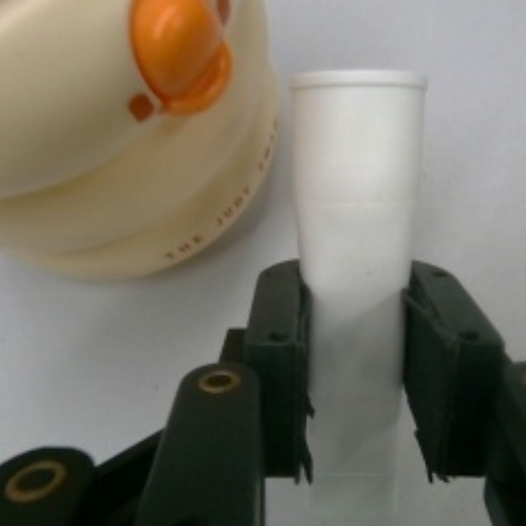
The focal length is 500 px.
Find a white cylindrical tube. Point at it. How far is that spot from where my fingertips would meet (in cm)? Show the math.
Where the fingertips would meet: at (347, 302), depth ≈ 11.2 cm
White cylindrical tube: at (357, 133), depth ≈ 7.9 cm
Forward = object depth − fingertip depth = 7.9 − 11.2 = -3.3 cm
Right of the fingertips ≈ -0.1 cm
Down from the fingertips ≈ -2.9 cm
Total distance = √(forward² + right² + down²) = √((-3.3)² + (-0.1)² + (-2.9)²) = 4.4 cm
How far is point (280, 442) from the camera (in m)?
0.07
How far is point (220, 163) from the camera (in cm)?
12.3
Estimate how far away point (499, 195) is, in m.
0.16
